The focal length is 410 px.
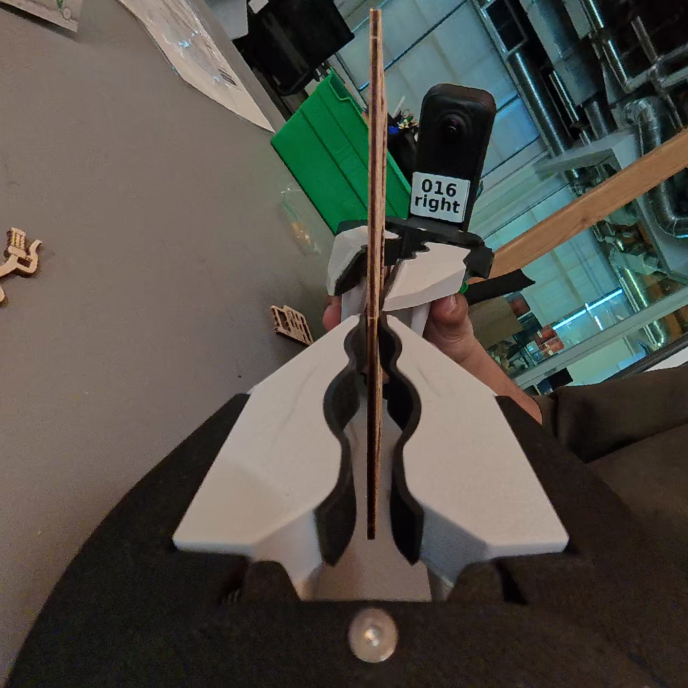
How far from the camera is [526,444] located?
3.11 inches

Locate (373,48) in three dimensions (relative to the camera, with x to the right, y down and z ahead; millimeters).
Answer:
(10, -88, 124)

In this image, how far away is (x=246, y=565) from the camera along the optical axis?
0.063 m

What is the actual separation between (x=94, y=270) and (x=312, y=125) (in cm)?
37.5

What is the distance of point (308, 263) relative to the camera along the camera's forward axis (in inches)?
14.74

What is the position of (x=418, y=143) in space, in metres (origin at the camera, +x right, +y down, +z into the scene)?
(0.051, -0.129, 0.266)

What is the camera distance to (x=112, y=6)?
0.321 m

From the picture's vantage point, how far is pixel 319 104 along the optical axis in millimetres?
458

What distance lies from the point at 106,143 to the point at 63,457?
16.9cm

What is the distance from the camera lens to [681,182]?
3192mm

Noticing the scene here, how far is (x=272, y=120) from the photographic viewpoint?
55.5cm

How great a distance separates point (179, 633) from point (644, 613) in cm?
6.0

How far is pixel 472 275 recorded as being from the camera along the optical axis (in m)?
0.217

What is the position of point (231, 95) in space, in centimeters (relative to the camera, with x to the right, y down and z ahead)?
(-11.3, -26.1, 45.4)

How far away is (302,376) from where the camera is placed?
102 mm
